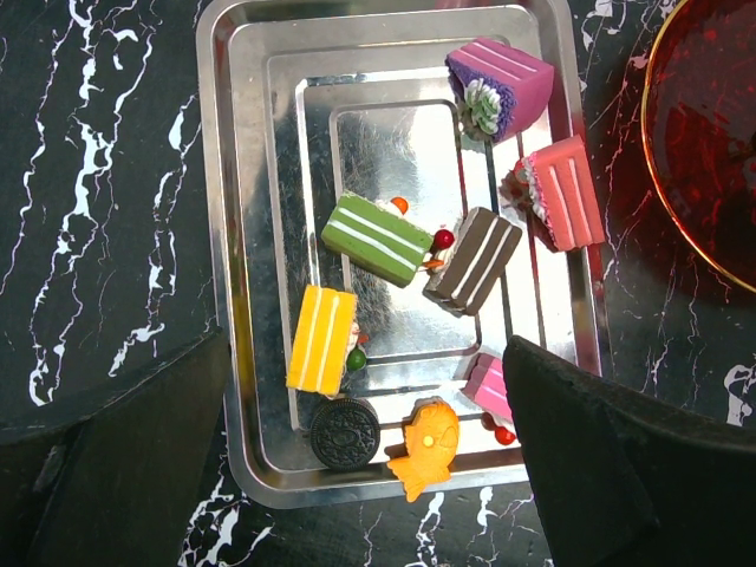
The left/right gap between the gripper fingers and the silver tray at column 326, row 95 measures 1.2 in to the left.
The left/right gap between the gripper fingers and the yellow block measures 1.0 in to the left.
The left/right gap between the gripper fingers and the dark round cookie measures 0.5 in to the left.
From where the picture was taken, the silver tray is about 12.7 in away.
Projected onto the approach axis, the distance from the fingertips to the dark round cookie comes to 1.5 in.
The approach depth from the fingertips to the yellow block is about 3.5 in.
